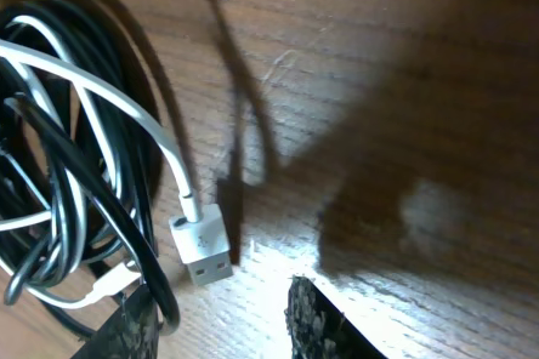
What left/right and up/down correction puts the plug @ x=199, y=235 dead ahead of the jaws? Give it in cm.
0.4 cm to the left, 1.2 cm up
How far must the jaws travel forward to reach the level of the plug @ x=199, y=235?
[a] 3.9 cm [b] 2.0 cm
[b]
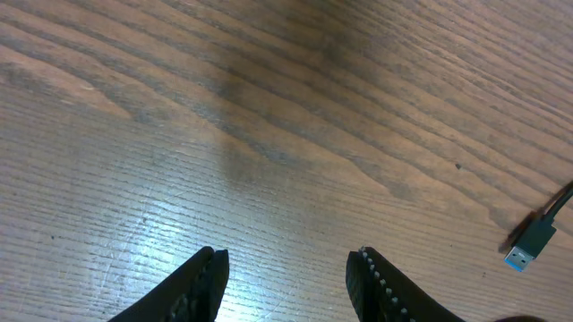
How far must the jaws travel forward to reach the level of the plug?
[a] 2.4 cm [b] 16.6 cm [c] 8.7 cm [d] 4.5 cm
[c]
